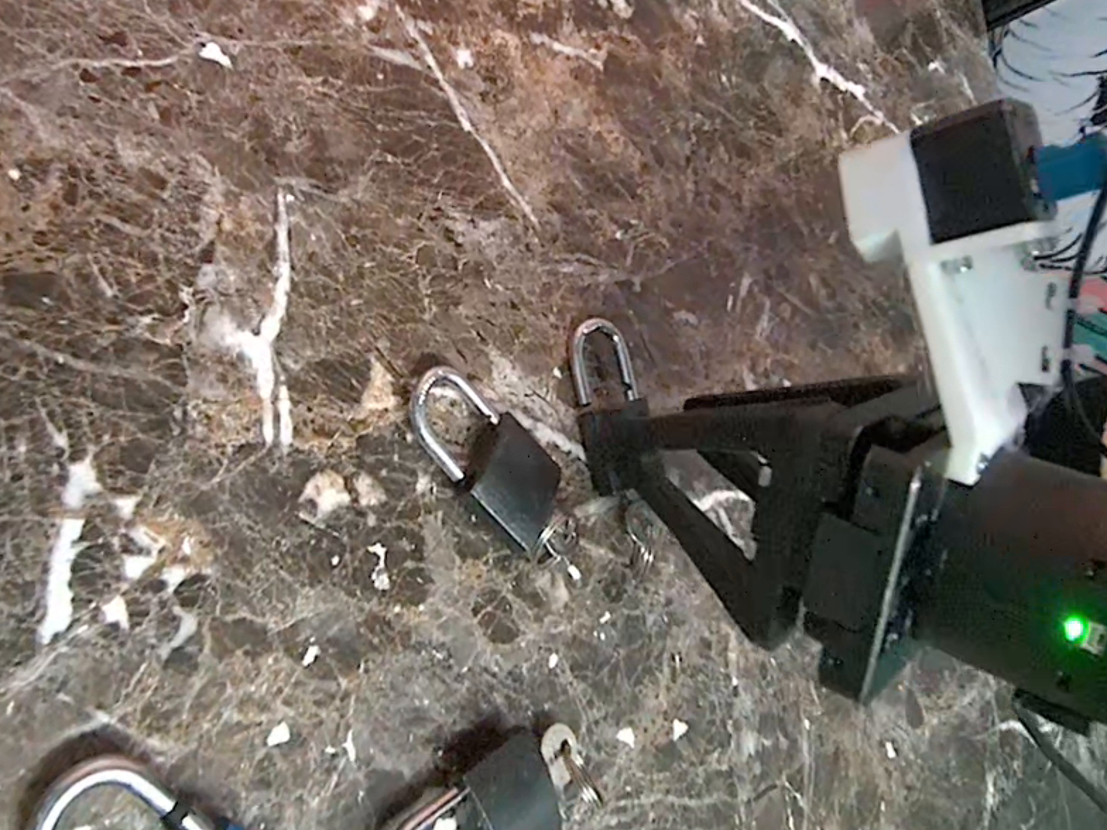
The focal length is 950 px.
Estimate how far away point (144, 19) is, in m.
0.262
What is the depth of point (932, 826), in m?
0.436
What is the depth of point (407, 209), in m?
0.310
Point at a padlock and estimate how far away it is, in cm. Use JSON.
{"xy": [510, 477], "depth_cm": 29.7}
